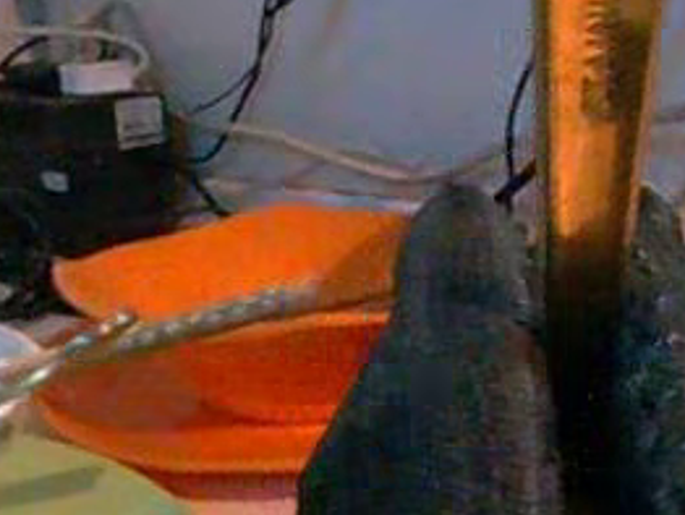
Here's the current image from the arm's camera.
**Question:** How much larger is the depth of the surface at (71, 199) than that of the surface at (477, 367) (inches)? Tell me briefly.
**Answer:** About 25.5 inches.

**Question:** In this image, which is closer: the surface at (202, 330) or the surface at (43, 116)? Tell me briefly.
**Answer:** The surface at (202, 330) is nearer.

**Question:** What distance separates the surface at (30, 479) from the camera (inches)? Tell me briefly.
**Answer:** Depth: 14.6 inches.

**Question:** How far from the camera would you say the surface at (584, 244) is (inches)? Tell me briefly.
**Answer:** 2.8 inches.

